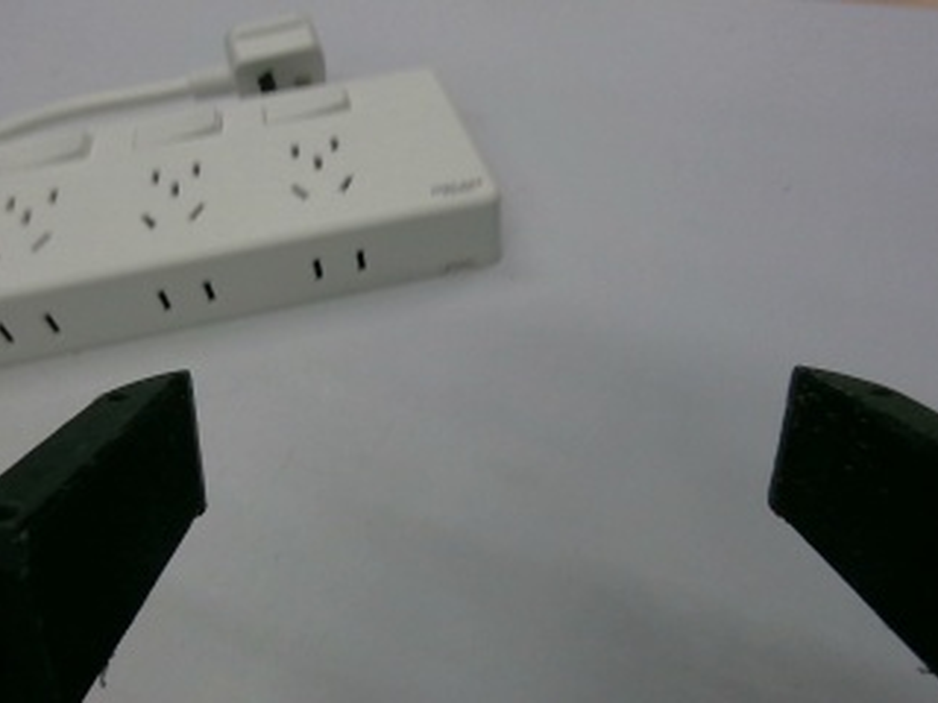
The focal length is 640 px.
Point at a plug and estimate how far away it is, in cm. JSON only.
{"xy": [274, 48], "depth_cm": 23.8}
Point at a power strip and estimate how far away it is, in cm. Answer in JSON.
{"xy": [65, 241], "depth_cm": 17.8}
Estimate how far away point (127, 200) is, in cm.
18.9
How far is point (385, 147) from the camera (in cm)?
19.9
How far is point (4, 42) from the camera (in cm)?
34.1
